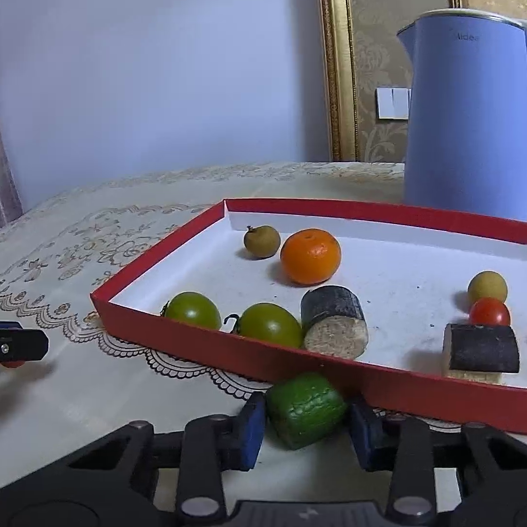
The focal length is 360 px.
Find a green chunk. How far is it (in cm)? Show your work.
Pixel: (306, 409)
Edge pixels: (273, 424), (337, 392)
Size in the image = sqrt((337 - 273)^2 + (424 - 392)^2) = 72 px
Physical size: about 3.0 cm
Distance = focal length * physical size / size in the image = 360 * 3.0 / 72 = 15.0 cm
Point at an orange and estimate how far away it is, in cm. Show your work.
Pixel: (309, 252)
Edge pixels: (281, 261), (340, 251)
Size in the image = sqrt((340 - 281)^2 + (261 - 251)^2) = 60 px
Physical size: about 4.3 cm
Distance = focal length * physical size / size in the image = 360 * 4.3 / 60 = 25.8 cm
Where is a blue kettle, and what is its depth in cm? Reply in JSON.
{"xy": [475, 152], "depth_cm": 28.7}
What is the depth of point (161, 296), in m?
0.272
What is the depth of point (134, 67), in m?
0.842
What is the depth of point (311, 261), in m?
0.247
